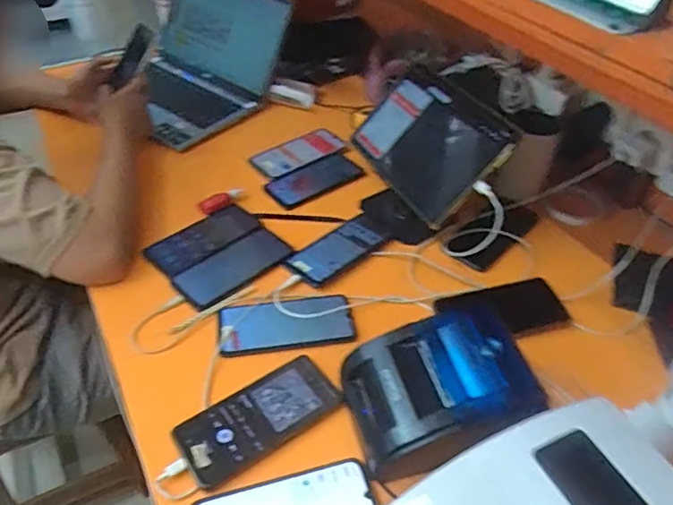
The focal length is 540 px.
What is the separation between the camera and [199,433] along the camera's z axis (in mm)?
543

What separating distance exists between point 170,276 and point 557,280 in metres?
0.515

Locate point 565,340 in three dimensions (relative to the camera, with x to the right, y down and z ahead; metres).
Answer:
(0.281, 0.108, 0.664)

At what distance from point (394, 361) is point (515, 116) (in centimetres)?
50.3

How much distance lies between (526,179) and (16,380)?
0.816m

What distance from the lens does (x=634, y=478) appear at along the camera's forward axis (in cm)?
38.2

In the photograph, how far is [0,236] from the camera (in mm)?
657

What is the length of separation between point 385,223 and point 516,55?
343mm

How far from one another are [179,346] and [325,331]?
0.175 meters

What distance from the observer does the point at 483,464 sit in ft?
1.246

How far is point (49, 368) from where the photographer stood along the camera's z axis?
2.762ft

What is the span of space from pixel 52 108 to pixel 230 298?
0.551m

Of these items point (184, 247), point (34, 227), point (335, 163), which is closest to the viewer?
point (34, 227)

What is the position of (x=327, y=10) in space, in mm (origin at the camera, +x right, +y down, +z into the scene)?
(-21, -602, 1342)

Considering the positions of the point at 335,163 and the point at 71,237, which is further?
the point at 335,163

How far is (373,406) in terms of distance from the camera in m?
0.528

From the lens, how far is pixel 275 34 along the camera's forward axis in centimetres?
107.5

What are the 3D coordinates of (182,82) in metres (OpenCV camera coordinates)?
(-0.324, -0.356, 1.134)

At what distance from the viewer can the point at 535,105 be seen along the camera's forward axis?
0.846 meters

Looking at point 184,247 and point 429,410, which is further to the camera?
point 184,247

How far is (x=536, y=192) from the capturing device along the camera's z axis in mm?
787

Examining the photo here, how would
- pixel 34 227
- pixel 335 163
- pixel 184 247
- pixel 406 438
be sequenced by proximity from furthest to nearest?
1. pixel 335 163
2. pixel 184 247
3. pixel 34 227
4. pixel 406 438

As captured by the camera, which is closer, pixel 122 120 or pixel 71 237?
pixel 71 237
